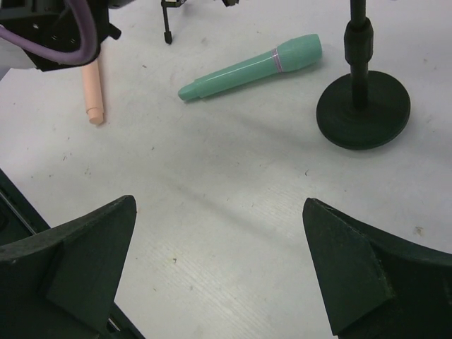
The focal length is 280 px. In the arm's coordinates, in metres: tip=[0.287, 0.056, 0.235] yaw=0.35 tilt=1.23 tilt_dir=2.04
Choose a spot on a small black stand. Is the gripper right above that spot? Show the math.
Small black stand: at (363, 109)
Going straight down, the gripper lands at: (278, 241)
Gap right in the picture ≈ 0.124 m
Gap up in the picture ≈ 0.164 m
Picture right, in the arm's axes = (cos(yaw), sin(yaw)) = (cos(0.35), sin(0.35)) = (0.939, 0.343)
Picture up, in the arm's axes = (-sin(yaw), cos(yaw)) = (-0.343, 0.939)
Move = gap right * picture right + gap up * picture up = 0.124 * (0.939, 0.343) + 0.164 * (-0.343, 0.939) = (0.060, 0.197) m
Target = tip + move = (0.287, 0.056) + (0.060, 0.197) = (0.347, 0.253) m
Length of the move = sqrt(0.060^2 + 0.197^2) = 0.206 m
Lined up (within 0.02 m)? 0.206 >= 0.02, so no
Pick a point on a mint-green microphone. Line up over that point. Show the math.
Mint-green microphone: at (300, 52)
Going straight down, the gripper lands at: (278, 241)
Gap right in the picture ≈ 0.054 m
Gap up in the picture ≈ 0.260 m
Picture right, in the arm's axes = (cos(yaw), sin(yaw)) = (cos(0.35), sin(0.35)) = (0.939, 0.343)
Picture up, in the arm's axes = (-sin(yaw), cos(yaw)) = (-0.343, 0.939)
Move = gap right * picture right + gap up * picture up = 0.054 * (0.939, 0.343) + 0.260 * (-0.343, 0.939) = (-0.038, 0.263) m
Target = tip + move = (0.287, 0.056) + (-0.038, 0.263) = (0.249, 0.319) m
Length of the move = sqrt((-0.038)^2 + 0.263^2) = 0.266 m
Lined up to begin with (within 0.02 m)? 0.266 >= 0.02, so no
